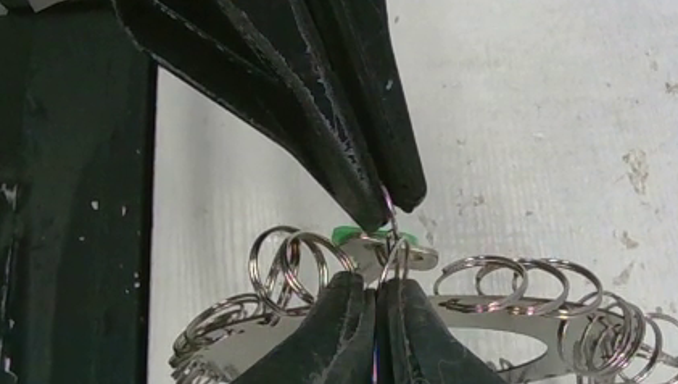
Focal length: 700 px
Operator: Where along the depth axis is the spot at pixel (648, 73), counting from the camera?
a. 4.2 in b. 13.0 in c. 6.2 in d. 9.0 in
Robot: b. 13.0 in
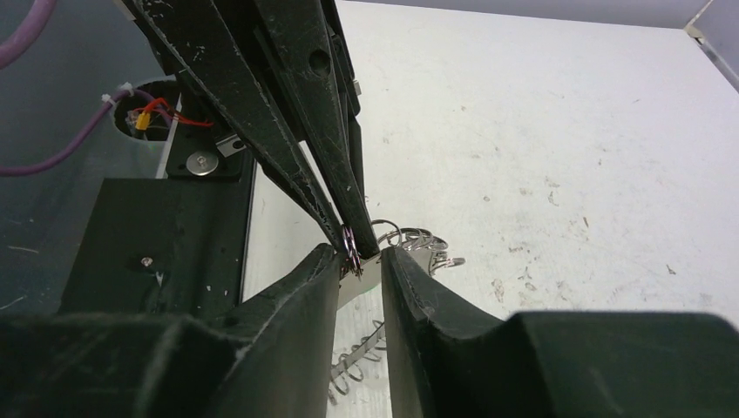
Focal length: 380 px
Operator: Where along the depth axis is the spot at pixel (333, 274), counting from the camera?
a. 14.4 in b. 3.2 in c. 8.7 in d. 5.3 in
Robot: d. 5.3 in
